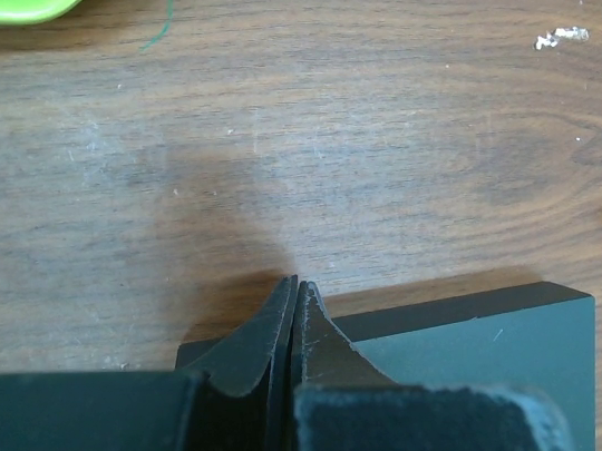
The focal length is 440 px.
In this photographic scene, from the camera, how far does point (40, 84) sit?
140mm

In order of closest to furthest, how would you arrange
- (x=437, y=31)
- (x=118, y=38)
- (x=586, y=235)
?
1. (x=118, y=38)
2. (x=437, y=31)
3. (x=586, y=235)

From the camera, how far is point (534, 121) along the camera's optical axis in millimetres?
179

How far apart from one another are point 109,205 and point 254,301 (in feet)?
0.20

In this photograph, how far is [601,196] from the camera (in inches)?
7.50

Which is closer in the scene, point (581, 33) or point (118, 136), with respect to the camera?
point (118, 136)

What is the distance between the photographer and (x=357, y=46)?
0.523 ft

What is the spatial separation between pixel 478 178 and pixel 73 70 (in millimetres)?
154

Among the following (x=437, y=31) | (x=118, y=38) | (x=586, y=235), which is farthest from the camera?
(x=586, y=235)

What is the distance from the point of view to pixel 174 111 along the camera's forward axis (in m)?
0.15

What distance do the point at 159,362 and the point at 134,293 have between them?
27 millimetres

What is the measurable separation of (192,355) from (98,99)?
9.1 centimetres

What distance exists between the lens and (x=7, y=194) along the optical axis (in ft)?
0.47

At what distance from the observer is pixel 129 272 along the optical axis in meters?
0.15

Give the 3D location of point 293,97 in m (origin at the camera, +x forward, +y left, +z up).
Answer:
(0.157, 0.002, 0.046)

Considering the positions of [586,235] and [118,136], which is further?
[586,235]

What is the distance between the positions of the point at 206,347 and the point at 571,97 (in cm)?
18.2

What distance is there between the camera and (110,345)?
0.15 metres

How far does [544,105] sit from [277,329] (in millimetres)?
155

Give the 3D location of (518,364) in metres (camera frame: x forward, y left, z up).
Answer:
(0.158, -0.081, -0.052)

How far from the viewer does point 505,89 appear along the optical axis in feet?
0.57

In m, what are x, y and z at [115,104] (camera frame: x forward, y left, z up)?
(0.145, 0.061, 0.040)
